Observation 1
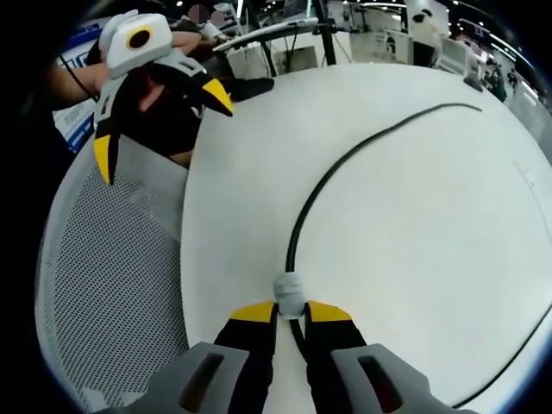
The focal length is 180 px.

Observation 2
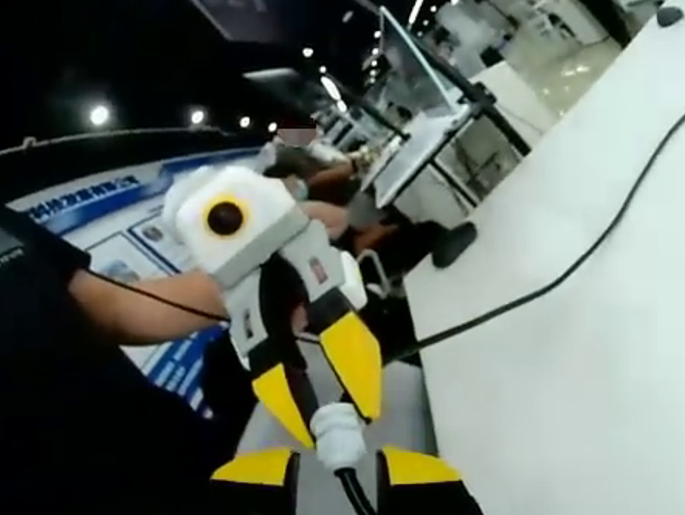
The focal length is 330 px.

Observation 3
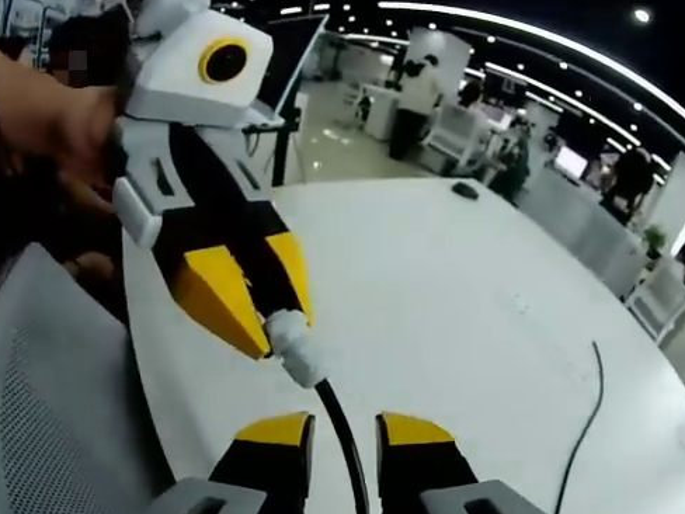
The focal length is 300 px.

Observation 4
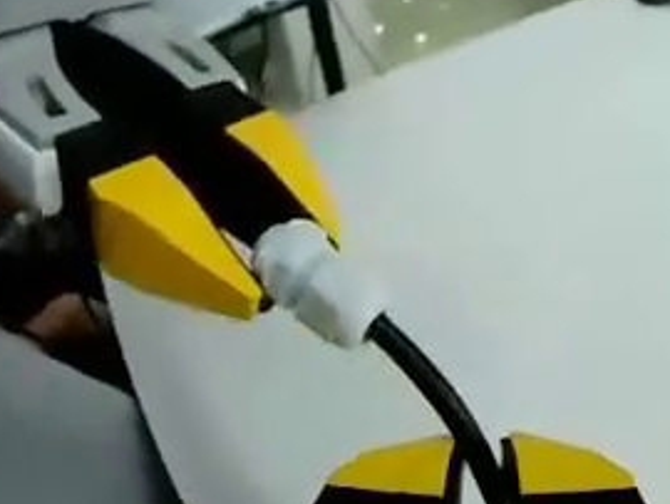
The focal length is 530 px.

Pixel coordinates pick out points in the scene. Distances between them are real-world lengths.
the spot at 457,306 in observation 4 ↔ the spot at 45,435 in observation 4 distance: 30 cm
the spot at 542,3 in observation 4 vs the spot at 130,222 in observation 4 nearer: The spot at 130,222 in observation 4
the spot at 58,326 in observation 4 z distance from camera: 64 cm
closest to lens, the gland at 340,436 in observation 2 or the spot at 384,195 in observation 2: The gland at 340,436 in observation 2
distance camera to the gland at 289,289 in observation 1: 11 cm
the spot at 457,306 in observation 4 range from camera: 36 cm
